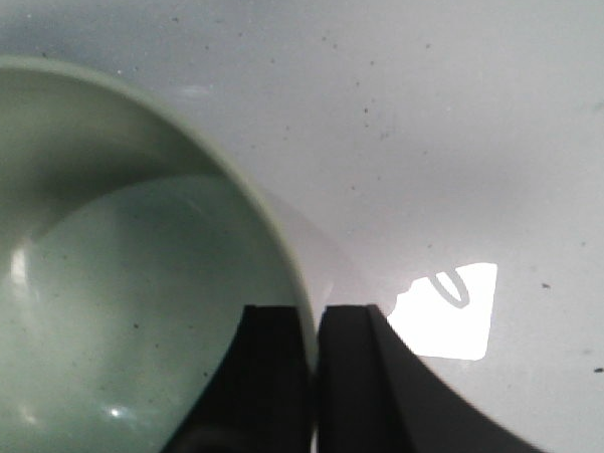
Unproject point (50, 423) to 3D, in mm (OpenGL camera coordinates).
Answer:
(-81, -64, -164)

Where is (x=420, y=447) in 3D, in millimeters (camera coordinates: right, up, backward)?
(16, -29, -67)

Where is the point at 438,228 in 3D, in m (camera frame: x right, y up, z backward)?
(0.044, -0.001, -0.161)

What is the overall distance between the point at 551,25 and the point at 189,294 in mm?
140

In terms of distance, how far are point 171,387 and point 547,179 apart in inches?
5.49

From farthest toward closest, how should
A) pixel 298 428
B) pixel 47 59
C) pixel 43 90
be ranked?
pixel 47 59, pixel 43 90, pixel 298 428

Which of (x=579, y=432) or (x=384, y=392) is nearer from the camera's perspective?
(x=384, y=392)

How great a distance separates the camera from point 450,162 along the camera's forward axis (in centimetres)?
15.6

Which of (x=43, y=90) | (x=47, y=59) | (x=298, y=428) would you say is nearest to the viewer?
(x=298, y=428)

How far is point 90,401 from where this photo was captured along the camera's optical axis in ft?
0.551

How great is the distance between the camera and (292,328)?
0.101m

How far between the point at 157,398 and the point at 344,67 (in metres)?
0.125

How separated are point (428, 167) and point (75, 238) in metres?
0.118

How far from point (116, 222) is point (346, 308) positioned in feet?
0.295

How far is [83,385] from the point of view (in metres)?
0.169

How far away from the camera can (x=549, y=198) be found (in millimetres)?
156

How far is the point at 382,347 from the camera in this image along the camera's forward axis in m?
0.094

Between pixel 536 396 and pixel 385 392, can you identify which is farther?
pixel 536 396

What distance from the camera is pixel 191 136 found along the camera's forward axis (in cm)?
15.8

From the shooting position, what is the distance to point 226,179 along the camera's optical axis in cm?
16.2

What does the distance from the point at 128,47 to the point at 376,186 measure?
9.1 cm

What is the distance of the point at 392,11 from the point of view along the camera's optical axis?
148mm
